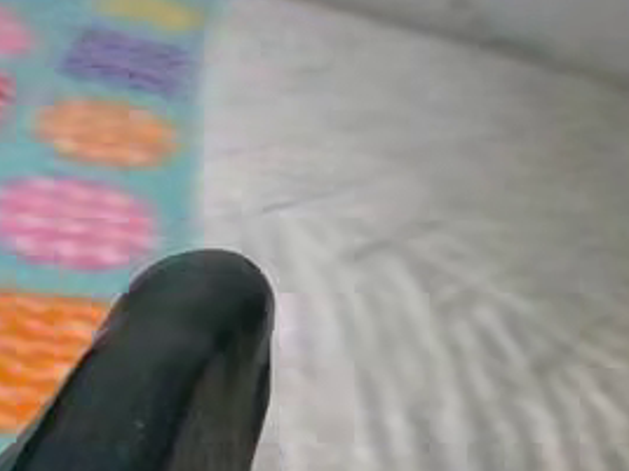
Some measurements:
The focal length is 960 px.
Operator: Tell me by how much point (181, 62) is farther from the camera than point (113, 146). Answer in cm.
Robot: Roughly 19.9 centimeters.
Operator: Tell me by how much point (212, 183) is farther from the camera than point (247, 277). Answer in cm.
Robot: Roughly 78.9 centimeters.
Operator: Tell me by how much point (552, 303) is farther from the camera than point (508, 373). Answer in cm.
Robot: Roughly 11.3 centimeters.
